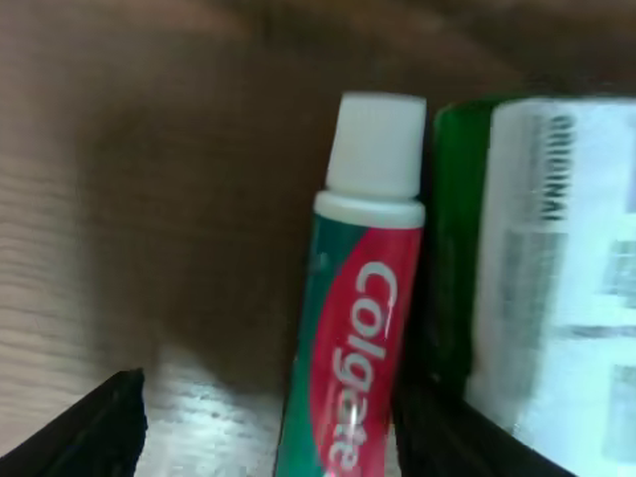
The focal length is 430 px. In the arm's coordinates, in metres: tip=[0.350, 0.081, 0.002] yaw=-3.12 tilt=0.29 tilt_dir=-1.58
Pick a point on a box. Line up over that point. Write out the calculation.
Box: pixel (577, 265)
Going straight down, the gripper lands at: (256, 366)
Error right in the picture: about 0.056 m
Error up in the picture: about 0.032 m
Picture right, in the arm's axes = (cos(yaw), sin(yaw)) = (cos(-3.12), sin(-3.12)) = (-1.000, -0.022)
Picture up, in the arm's axes = (-sin(yaw), cos(yaw)) = (0.022, -1.000)
Move = error right * picture right + error up * picture up = 0.056 * (-1.000, -0.022) + 0.032 * (0.022, -1.000) = (-0.055, -0.033) m
New position = tip + move = (0.350, 0.081) + (-0.055, -0.033) = (0.295, 0.048) m
Distance to move = sqrt((-0.055)^2 + (-0.033)^2) = 0.064 m
Lined up already (within 0.02 m)? 0.064 >= 0.02, so no
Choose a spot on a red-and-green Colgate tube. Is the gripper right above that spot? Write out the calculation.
Red-and-green Colgate tube: pixel (358, 331)
Going straight down, the gripper lands at: (256, 366)
Error right in the picture: about 0.019 m
Error up in the picture: about 0.018 m
Picture right, in the arm's axes = (cos(yaw), sin(yaw)) = (cos(-3.12), sin(-3.12)) = (-1.000, -0.022)
Picture up, in the arm's axes = (-sin(yaw), cos(yaw)) = (0.022, -1.000)
Move = error right * picture right + error up * picture up = 0.019 * (-1.000, -0.022) + 0.018 * (0.022, -1.000) = (-0.019, -0.018) m
New position = tip + move = (0.350, 0.081) + (-0.019, -0.018) = (0.331, 0.063) m
Distance to move = sqrt((-0.019)^2 + (-0.018)^2) = 0.026 m
Lined up (within 0.02 m)? 0.026 >= 0.02, so no
